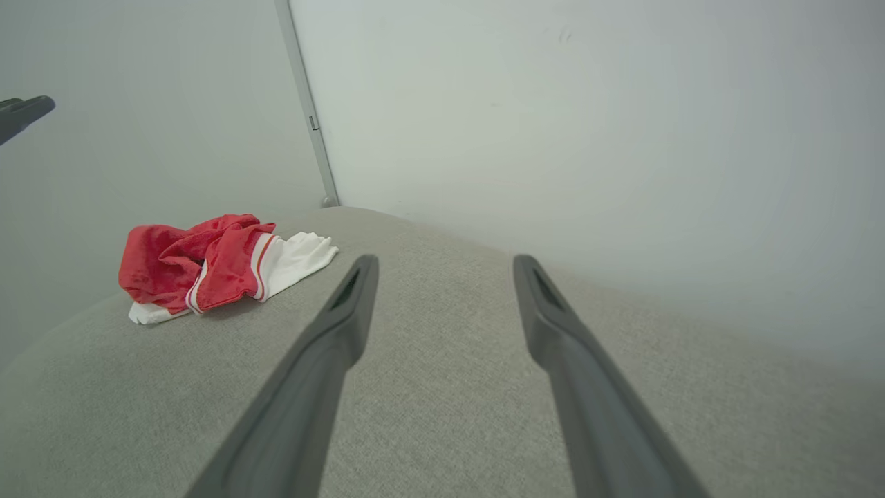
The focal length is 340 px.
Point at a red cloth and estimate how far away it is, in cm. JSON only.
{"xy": [167, 251], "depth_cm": 38.0}
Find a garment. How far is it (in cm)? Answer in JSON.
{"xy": [191, 268], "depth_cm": 37.6}
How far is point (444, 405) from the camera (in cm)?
25.0
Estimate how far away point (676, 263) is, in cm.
46.4
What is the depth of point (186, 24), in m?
0.659
